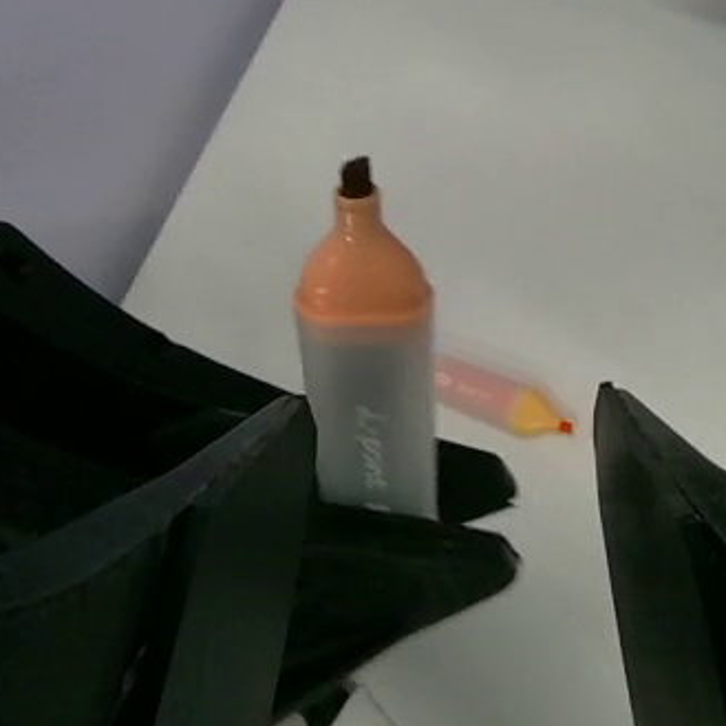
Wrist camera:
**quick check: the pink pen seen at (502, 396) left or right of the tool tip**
Right.

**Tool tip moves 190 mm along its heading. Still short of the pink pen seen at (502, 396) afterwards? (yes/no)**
no

